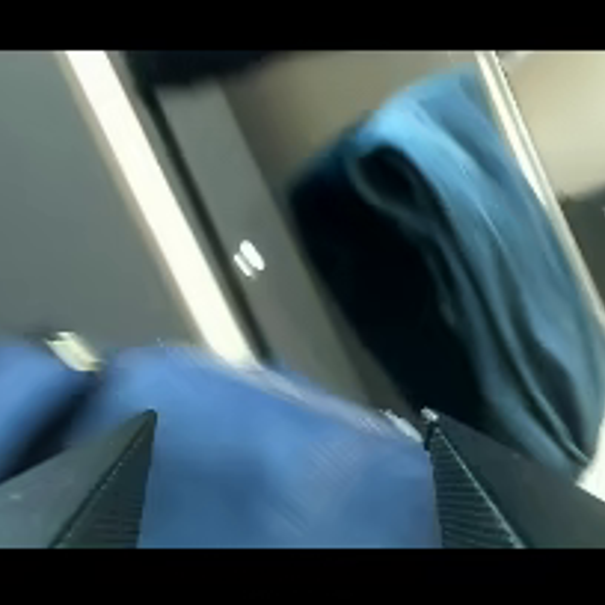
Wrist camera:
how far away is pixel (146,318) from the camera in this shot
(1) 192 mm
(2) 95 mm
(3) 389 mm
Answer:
3
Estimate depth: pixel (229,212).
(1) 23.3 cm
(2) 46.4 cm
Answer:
2
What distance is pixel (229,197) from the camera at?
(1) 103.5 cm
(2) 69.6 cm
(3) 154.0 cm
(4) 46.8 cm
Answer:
4
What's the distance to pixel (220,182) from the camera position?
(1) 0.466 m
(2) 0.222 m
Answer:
1
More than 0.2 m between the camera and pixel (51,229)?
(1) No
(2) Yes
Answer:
2
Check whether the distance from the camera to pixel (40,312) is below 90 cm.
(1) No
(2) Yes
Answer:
2
